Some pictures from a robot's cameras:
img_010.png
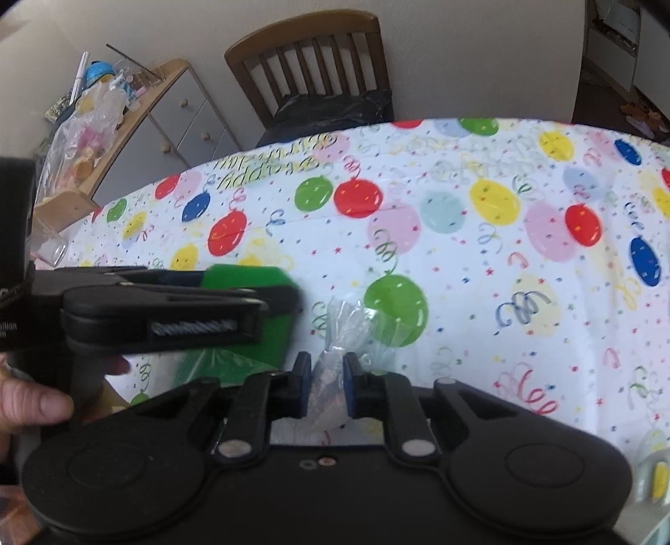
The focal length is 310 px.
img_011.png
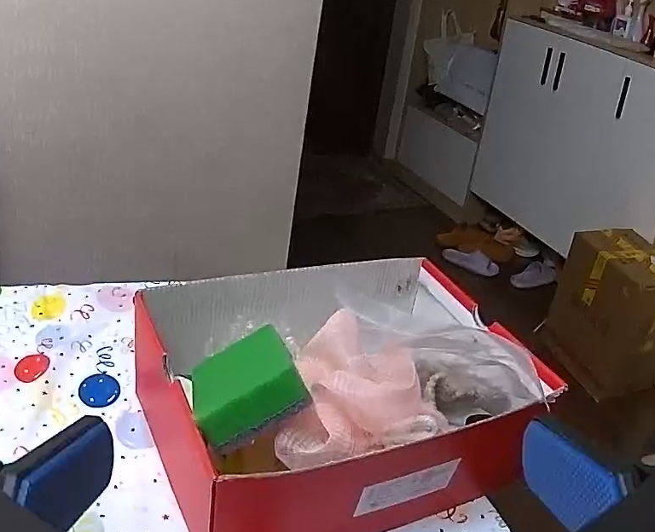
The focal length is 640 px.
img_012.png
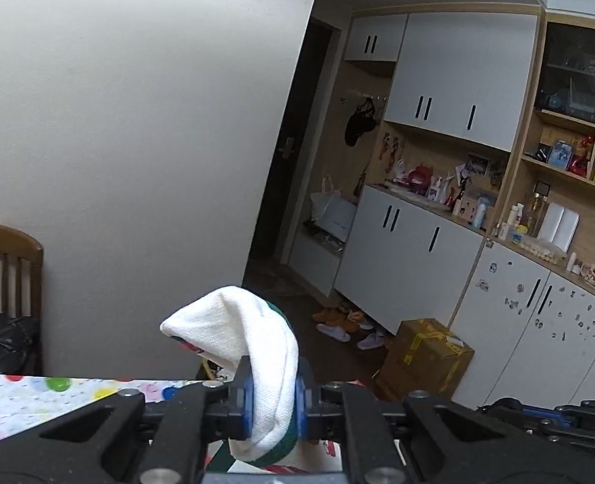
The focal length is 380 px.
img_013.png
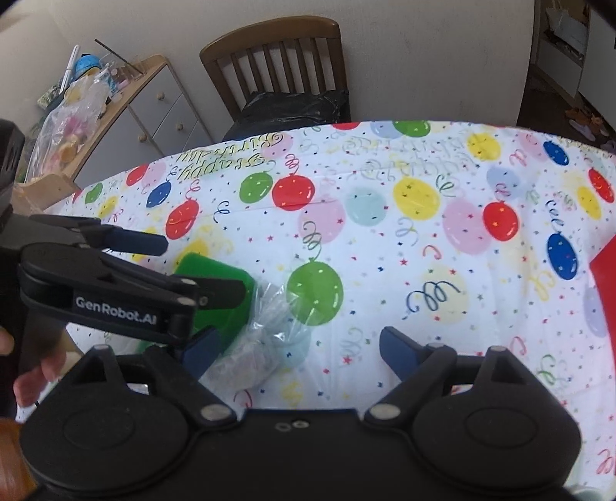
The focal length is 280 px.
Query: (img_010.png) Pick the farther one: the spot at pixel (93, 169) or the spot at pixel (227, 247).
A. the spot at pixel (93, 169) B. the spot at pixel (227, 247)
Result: A
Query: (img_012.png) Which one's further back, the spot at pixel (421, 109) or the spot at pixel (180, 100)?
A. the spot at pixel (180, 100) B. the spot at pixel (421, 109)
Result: B
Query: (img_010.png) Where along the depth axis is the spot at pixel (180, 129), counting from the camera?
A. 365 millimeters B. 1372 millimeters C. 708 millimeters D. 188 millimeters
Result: C
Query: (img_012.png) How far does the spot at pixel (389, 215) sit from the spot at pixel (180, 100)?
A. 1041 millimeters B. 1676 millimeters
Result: B
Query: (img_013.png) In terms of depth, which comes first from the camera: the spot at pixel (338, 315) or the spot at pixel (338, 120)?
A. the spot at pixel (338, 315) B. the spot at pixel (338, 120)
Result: A
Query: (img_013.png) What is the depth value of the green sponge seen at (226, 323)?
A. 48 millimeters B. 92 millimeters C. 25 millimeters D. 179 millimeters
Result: D
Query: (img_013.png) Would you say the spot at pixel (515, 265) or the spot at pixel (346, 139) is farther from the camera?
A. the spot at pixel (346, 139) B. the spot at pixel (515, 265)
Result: A
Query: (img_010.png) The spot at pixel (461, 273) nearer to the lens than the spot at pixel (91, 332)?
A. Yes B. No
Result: B
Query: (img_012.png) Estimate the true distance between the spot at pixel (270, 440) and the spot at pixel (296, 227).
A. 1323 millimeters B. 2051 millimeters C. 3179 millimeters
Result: C
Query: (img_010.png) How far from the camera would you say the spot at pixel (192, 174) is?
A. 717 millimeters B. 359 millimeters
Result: B
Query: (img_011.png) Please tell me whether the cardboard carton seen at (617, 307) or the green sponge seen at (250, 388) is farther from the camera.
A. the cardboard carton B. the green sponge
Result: A
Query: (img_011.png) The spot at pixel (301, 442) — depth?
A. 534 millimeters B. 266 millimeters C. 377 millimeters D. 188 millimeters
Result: C
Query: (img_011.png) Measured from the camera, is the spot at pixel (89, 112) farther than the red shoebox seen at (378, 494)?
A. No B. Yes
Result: B
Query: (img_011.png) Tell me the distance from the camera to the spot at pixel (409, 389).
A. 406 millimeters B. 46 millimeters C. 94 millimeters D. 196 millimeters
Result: A
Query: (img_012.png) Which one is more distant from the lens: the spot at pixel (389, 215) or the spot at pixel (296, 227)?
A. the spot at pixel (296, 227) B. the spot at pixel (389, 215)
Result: A
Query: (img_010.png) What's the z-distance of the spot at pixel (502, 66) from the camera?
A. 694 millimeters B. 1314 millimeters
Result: A
